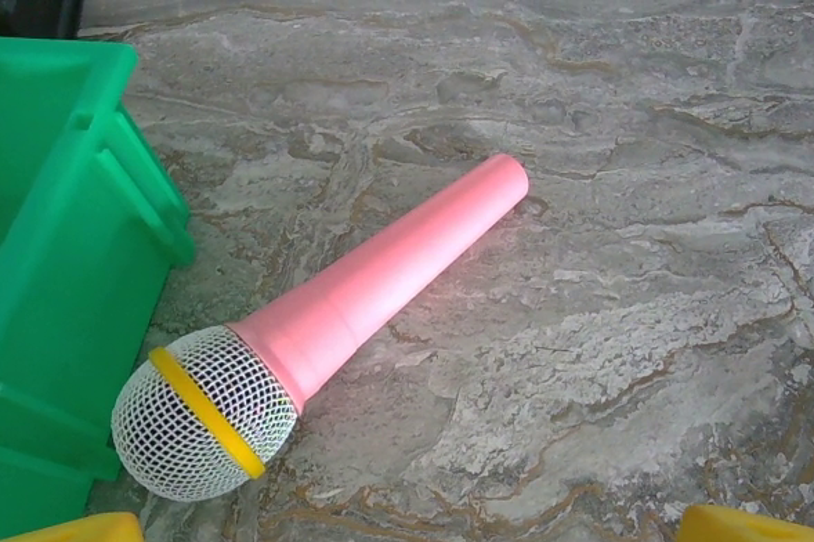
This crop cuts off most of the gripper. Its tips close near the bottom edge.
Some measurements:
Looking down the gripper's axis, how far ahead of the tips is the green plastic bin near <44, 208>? 80 millimeters
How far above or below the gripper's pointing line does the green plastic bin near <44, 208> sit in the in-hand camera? 40 millimeters up
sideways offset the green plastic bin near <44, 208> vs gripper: 101 millimeters left
